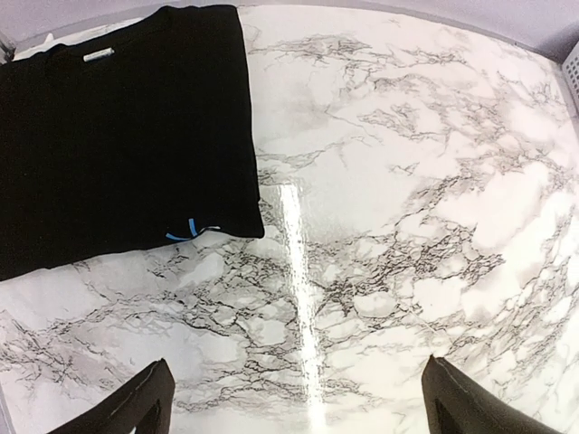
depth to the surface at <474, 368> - 25 cm.
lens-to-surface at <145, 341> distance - 22 cm.
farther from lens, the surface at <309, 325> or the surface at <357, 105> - The surface at <357, 105>.
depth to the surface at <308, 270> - 25 cm.
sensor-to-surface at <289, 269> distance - 24 cm.
